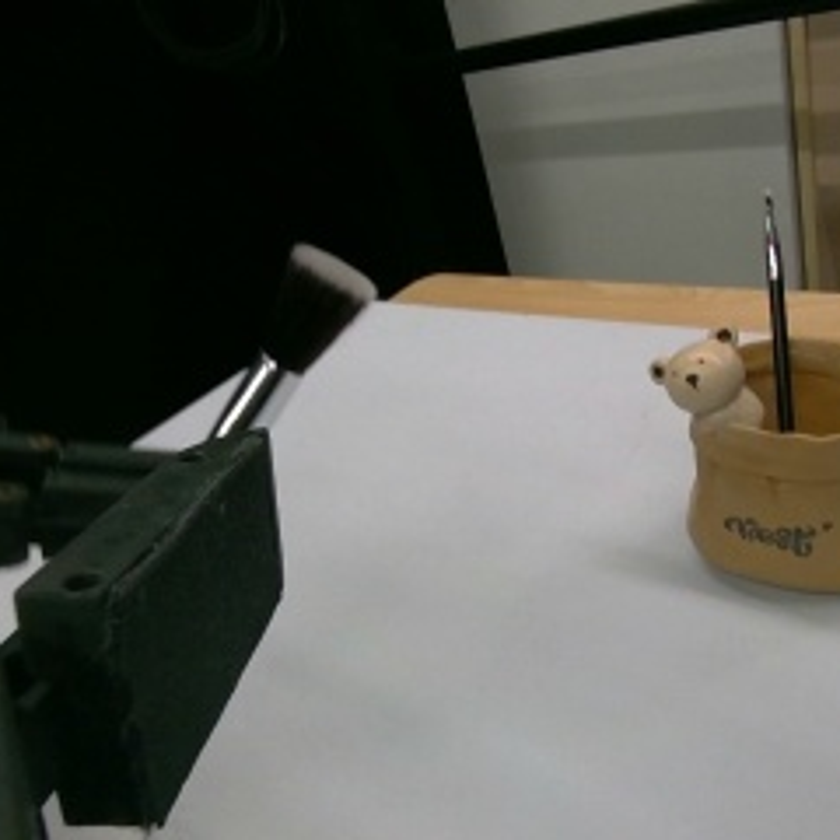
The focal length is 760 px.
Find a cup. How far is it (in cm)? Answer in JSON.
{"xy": [796, 491], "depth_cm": 26.2}
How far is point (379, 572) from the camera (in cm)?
36.8
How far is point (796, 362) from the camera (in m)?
0.305
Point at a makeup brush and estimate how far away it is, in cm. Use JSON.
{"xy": [327, 288], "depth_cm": 19.6}
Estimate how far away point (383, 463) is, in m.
0.449
